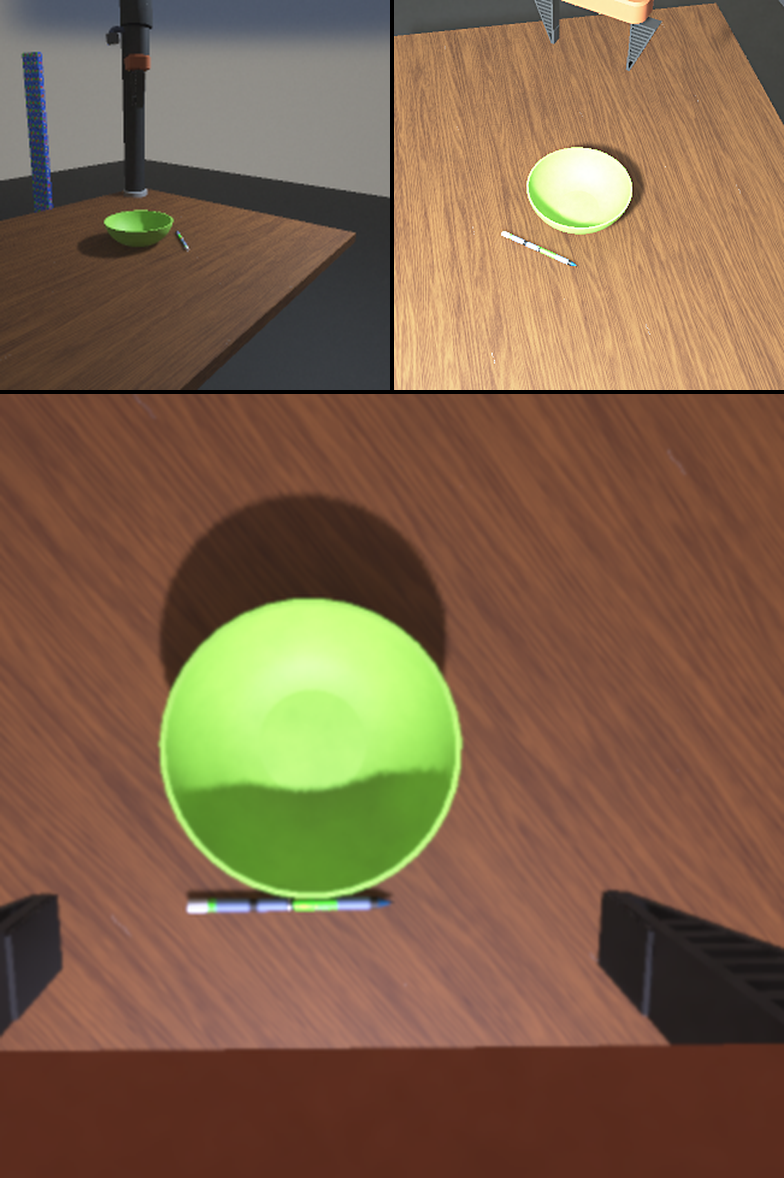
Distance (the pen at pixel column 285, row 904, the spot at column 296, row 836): 5 centimeters.
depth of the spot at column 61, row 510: 45 centimeters.
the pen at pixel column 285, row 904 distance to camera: 49 centimeters.
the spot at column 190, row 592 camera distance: 46 centimeters.
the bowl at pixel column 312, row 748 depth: 48 centimeters.
